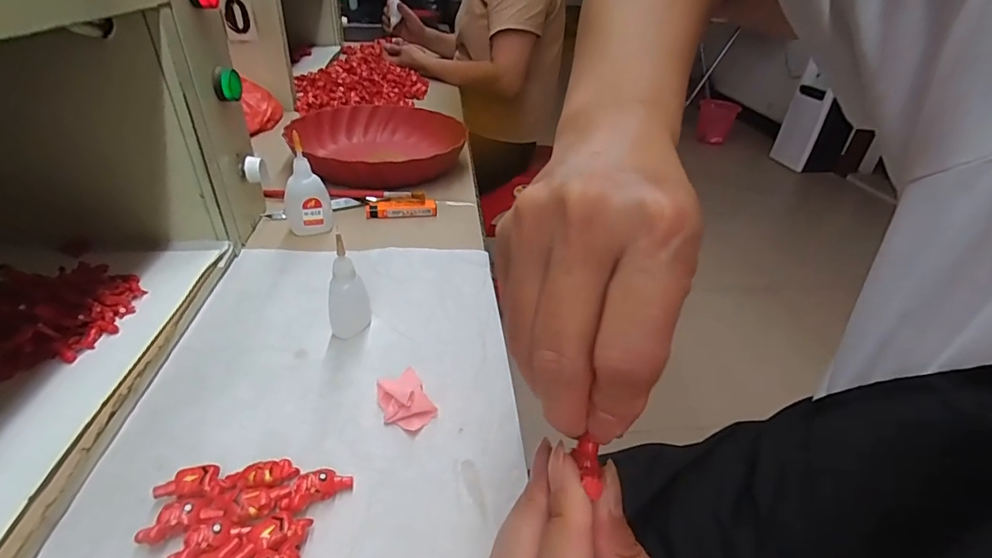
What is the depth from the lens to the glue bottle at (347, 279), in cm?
36.4
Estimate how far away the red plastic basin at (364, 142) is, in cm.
68.1
